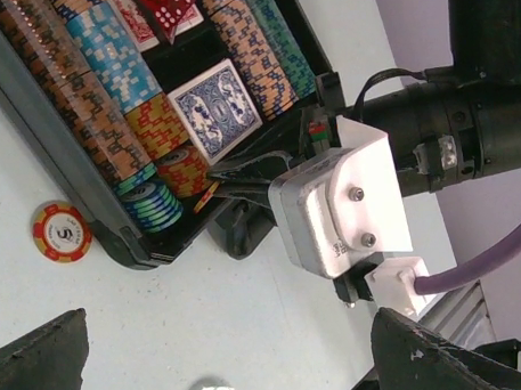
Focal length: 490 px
> Gripper needs to go left or right to reach the red-and-yellow chip at (x=59, y=227)? Reply in plain English.
It's left for the red-and-yellow chip at (x=59, y=227).
> How far is the red-and-yellow chip at (x=59, y=227) from me, looking through this camera? Roughly is fine. Reply in plain English.
0.32 metres, roughly.
> Measured only along the gripper's pointing direction, how far away from the fingertips is the blue-backed card deck at (x=213, y=105)? Roughly is fine. Reply in plain English.
It's 0.28 metres.
> Compared with the jaws, is the blue-backed card deck at (x=213, y=105) on the left or the right? Reply in plain English.
Left, as far as I can tell.
